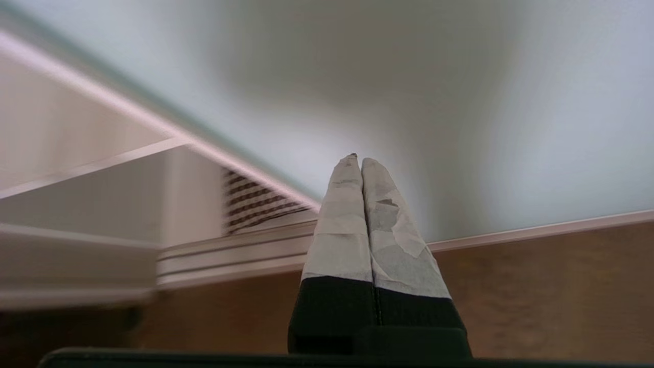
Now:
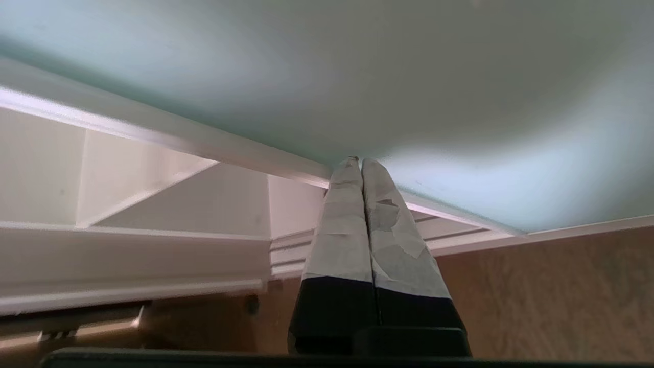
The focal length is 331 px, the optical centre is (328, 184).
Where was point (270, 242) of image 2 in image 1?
[160, 251]
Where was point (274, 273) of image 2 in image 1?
[160, 283]
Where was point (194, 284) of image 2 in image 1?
[70, 287]
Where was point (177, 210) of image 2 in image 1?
[62, 206]
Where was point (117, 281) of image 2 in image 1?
out of view
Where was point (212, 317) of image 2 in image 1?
[77, 334]
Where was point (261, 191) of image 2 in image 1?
[160, 198]
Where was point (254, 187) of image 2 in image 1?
[152, 193]
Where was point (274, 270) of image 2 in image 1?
[161, 279]
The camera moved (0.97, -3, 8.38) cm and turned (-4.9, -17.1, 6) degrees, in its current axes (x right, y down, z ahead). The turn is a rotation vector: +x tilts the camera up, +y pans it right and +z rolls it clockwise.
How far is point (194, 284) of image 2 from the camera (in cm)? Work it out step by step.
Same point in image 1: (70, 287)
Lens distortion: small
Without the rotation = (70, 287) rotated by (4.9, 17.1, -6) degrees = (214, 261)
Shift in y = 261 − 284 = -23 px
Pixels from centre = 261 − 184 = 77 px
Depth = (focal length × move down − pixels from centre × move ahead) / shift = (331 × (-3) − 77 × 8.38) / (-23) = (-993 − 645.26) / (-23) = -1638.26 / (-23) = 71.2 cm
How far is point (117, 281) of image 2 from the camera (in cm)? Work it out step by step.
Same point in image 1: out of view, so can't triangulate
Depth ≈ 61.4 cm
